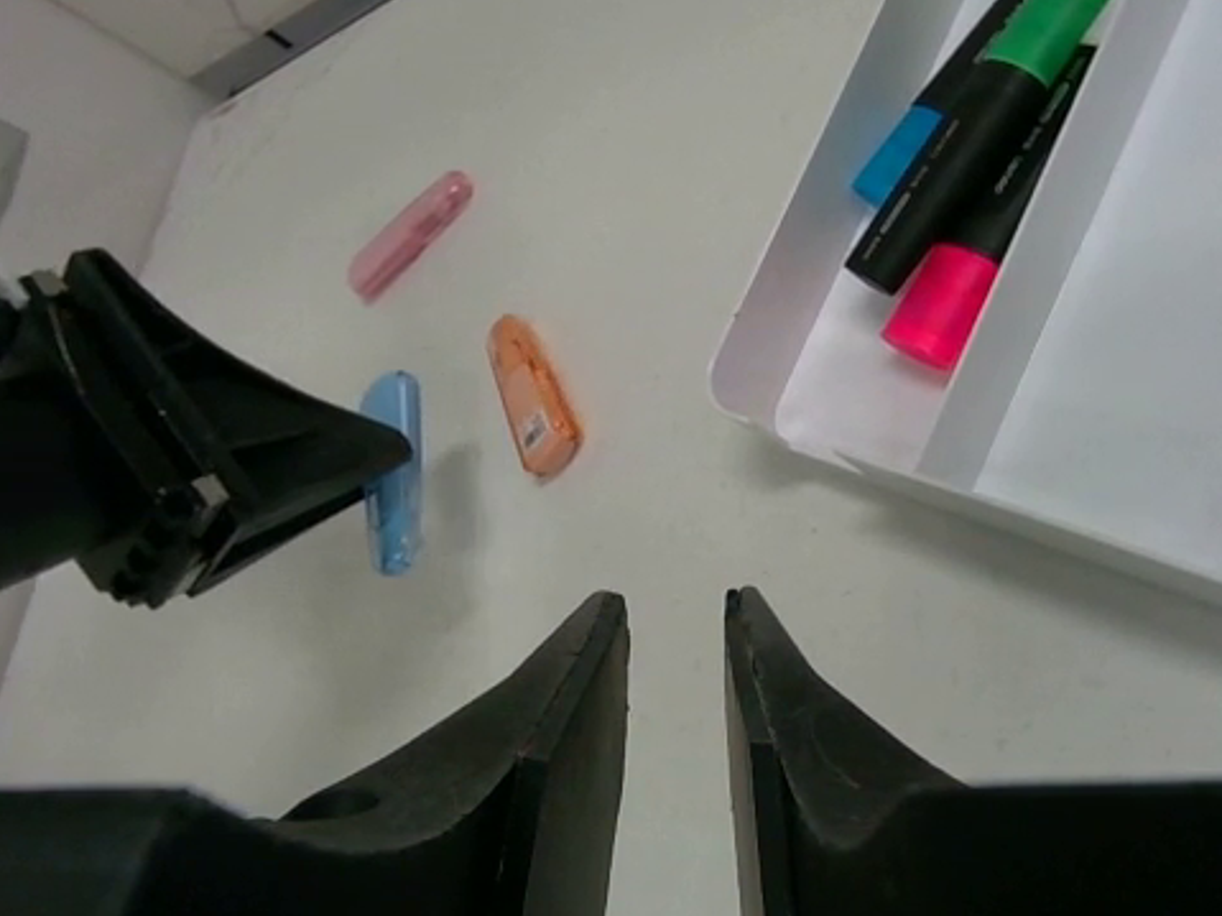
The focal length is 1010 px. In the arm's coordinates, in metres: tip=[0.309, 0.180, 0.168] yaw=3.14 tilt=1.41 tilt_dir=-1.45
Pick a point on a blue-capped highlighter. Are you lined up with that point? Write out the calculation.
Blue-capped highlighter: pixel (391, 401)
Going straight down, the gripper lands at: (1044, 772)
Gap right in the image ≈ -0.219 m
Gap up in the image ≈ 0.167 m
Image right, in the arm's axes = (cos(yaw), sin(yaw)) = (cos(3.14), sin(3.14)) = (-1.000, 0.002)
Image up, in the arm's axes = (-sin(yaw), cos(yaw)) = (-0.002, -1.000)
Move = gap right · image right + gap up · image up = -0.219 · (-1.000, 0.002) + 0.167 · (-0.002, -1.000) = (0.219, -0.167) m
New position = tip + move = (0.309, 0.180) + (0.219, -0.167) = (0.528, 0.013) m
Length of the move = √(0.219² + (-0.167)²) = 0.275 m
Lined up (within 0.02 m)? 0.275 ≥ 0.02, so no
